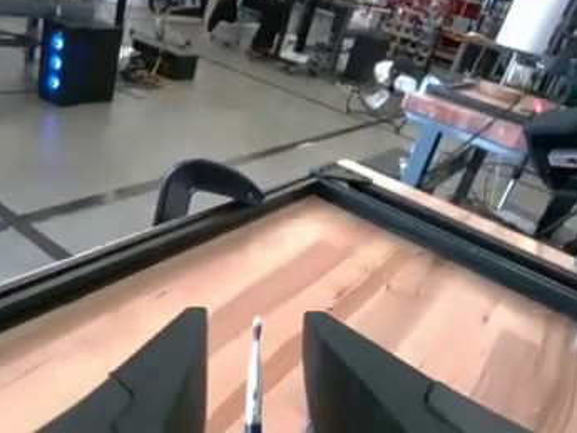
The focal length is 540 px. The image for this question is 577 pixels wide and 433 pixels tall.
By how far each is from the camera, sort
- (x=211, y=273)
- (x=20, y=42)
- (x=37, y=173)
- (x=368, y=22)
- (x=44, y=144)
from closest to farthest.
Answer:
(x=211, y=273), (x=37, y=173), (x=44, y=144), (x=20, y=42), (x=368, y=22)

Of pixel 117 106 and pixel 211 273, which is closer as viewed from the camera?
pixel 211 273

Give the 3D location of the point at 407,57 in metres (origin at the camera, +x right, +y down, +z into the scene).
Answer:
(0.997, -1.363, 4.913)

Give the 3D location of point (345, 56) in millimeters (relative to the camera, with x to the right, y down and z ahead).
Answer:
(494, -1462, 5140)

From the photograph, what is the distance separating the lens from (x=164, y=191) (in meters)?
0.54

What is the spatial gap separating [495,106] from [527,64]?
475 millimetres

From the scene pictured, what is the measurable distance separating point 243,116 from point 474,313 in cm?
372.3

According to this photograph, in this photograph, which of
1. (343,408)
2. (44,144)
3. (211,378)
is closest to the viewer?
(343,408)

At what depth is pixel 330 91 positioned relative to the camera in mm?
5250

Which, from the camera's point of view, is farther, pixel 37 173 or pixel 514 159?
pixel 37 173

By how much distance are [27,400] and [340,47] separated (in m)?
5.09

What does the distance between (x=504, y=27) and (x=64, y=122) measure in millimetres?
2291

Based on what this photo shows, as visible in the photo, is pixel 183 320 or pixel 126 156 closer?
pixel 183 320

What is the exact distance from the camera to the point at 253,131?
12.627 ft

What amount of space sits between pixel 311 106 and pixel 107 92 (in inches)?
75.82

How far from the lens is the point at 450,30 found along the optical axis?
15.440ft

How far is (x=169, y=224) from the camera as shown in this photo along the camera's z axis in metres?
0.47

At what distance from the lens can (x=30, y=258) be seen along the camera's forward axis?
71.66 inches

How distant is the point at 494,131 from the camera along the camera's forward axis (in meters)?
1.58

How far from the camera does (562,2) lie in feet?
6.47

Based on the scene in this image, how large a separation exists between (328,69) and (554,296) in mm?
4803

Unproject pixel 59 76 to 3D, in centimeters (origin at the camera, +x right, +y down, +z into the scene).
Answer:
(-140.4, -86.2, 319.7)

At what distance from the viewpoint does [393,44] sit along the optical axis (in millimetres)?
4928
